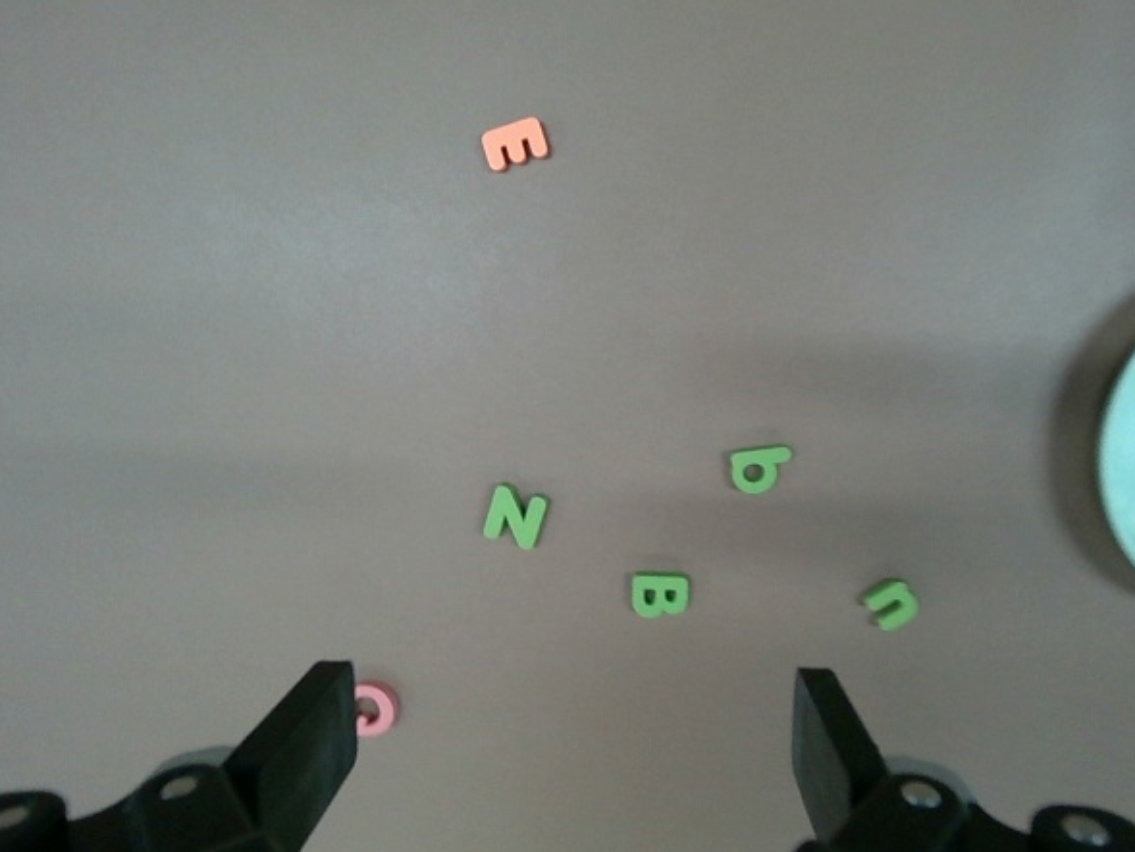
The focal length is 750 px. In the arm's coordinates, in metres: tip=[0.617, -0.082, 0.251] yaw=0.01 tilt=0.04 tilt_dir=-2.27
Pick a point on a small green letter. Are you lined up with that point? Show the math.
Small green letter: pixel (507, 509)
Going straight down, the gripper lands at: (617, 476)
Gap right in the image ≈ -0.061 m
Gap up in the image ≈ -0.016 m
Image right, in the arm's axes = (cos(yaw), sin(yaw)) = (cos(0.01), sin(0.01)) = (1.000, 0.010)
Image up, in the arm's axes = (-sin(yaw), cos(yaw)) = (-0.010, 1.000)
Move = gap right × image right + gap up × image up = -0.061 × (1.000, 0.010) + (-0.016) × (-0.010, 1.000) = (-0.061, -0.017) m
New position = tip + move = (0.617, -0.082) + (-0.061, -0.017) = (0.556, -0.099) m
Distance to move = √((-0.061)² + (-0.017)²) = 0.063 m
Lined up (within 0.02 m)? 0.063 ≥ 0.02, so no
